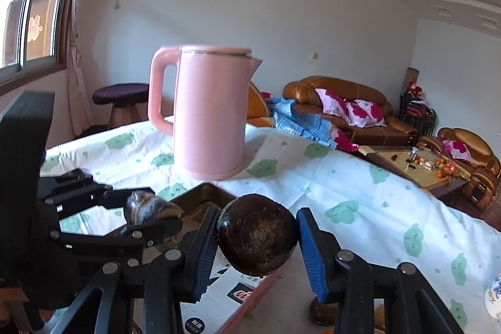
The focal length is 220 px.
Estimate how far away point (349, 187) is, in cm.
37.2
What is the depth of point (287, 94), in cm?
260.9
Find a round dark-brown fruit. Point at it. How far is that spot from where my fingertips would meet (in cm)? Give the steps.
Where the fingertips would meet: pixel (259, 217), depth ≈ 12.9 cm
Round dark-brown fruit: pixel (257, 230), depth ≈ 9.9 cm
Ahead = object depth − fingertip depth = 9.9 − 12.9 = -3.0 cm
Right of the fingertips ≈ -0.1 cm
Down from the fingertips ≈ -0.1 cm
Total distance = √(ahead² + right² + down²) = √((-3.0)² + (-0.1)² + (-0.1)²) = 3.0 cm
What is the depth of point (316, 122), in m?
1.560
